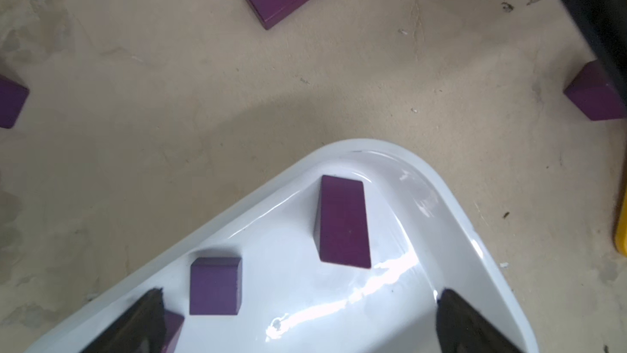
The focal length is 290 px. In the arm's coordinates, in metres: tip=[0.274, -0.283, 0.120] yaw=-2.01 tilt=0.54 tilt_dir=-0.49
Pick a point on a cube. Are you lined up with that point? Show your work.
Cube: at (343, 245)
Spot straight below the gripper: (298, 227)
Offset right in the image ≈ 0.024 m
Offset up in the image ≈ -0.002 m
Image right, in the arm's axes = (cos(yaw), sin(yaw)) = (cos(-2.01), sin(-2.01)) = (-0.425, -0.905)
Image up, in the arm's axes = (-sin(yaw), cos(yaw)) = (0.905, -0.425)
Move = offset right × image right + offset up × image up = 0.024 × (-0.425, -0.905) + (-0.002) × (0.905, -0.425) = (-0.012, -0.021) m
New position = tip + move = (0.274, -0.283) + (-0.012, -0.021) = (0.262, -0.304) m
Distance to move = √((-0.012)² + (-0.021)²) = 0.024 m
Lined up (within 0.02 m)? 0.024 ≥ 0.02, so no
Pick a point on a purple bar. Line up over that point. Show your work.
Purple bar: at (590, 90)
Spot straight below the gripper: (298, 227)
Offset right in the image ≈ 0.191 m
Offset up in the image ≈ 0.084 m
Image right, in the arm's axes = (cos(yaw), sin(yaw)) = (cos(-2.01), sin(-2.01)) = (-0.425, -0.905)
Image up, in the arm's axes = (-sin(yaw), cos(yaw)) = (0.905, -0.425)
Move = offset right × image right + offset up × image up = 0.191 × (-0.425, -0.905) + 0.084 × (0.905, -0.425) = (-0.005, -0.209) m
New position = tip + move = (0.274, -0.283) + (-0.005, -0.209) = (0.269, -0.492) m
Distance to move = √((-0.005)² + (-0.209)²) = 0.209 m
Already lined up (within 0.02 m)? 0.209 ≥ 0.02, so no
